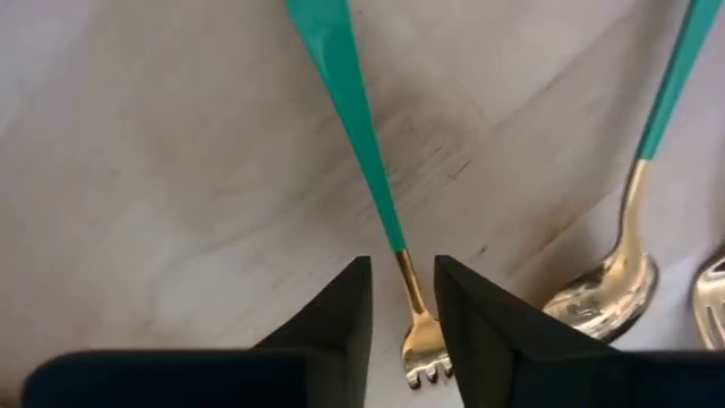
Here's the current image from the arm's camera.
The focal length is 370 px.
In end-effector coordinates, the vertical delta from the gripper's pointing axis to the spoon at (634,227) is 0.2 inches up.
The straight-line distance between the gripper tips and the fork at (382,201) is 0.8 inches.
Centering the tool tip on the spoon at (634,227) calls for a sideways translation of 3.3 inches to the right.
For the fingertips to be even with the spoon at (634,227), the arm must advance 0.7 inches.
